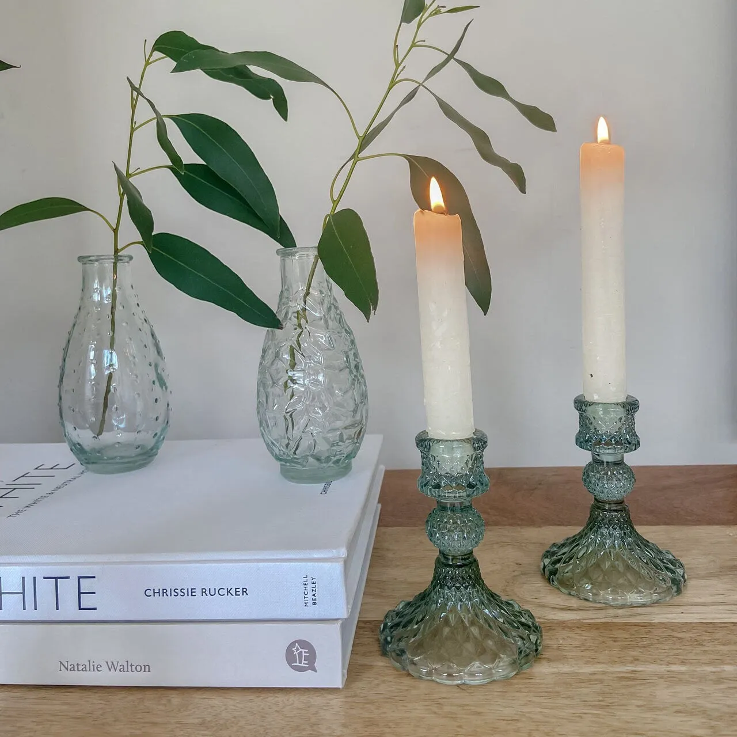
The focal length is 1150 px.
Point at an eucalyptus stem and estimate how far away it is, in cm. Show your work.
Pixel: (117, 240)
Edges: (99, 435), (152, 52)
Size in pixels = sqrt((152 - 99)**2 + (435 - 52)**2) = 387 px
True size ~ 21.5 cm
Depth = focal length * true size / size in pixels = 1150 * 21.5 / 387 = 63.9 cm
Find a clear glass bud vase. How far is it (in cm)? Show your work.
Pixel: (312, 379)
Edges: (303, 249), (316, 483)
Size in pixels = sqrt((316 - 303)**2 + (483 - 249)**2) = 234 px
True size ~ 12.6 cm
Depth = focal length * true size / size in pixels = 1150 * 12.6 / 234 = 61.9 cm
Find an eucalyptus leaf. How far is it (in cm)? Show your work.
Pixel: (467, 221)
Edges: (423, 157), (488, 310)
Size in pixels = sqrt((488 - 423)**2 + (310 - 157)**2) = 166 px
True size ~ 8.9 cm
Depth = focal length * true size / size in pixels = 1150 * 8.9 / 166 = 61.7 cm
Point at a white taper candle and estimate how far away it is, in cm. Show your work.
Pixel: (603, 268)
Edges: (600, 118), (605, 401)
Size in pixels = sqrt((605 - 600)**2 + (401 - 118)**2) = 283 px
True size ~ 14.0 cm
Depth = focal length * true size / size in pixels = 1150 * 14.0 / 283 = 56.9 cm
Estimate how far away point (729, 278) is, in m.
0.77
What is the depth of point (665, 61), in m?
0.75
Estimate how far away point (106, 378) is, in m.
0.64
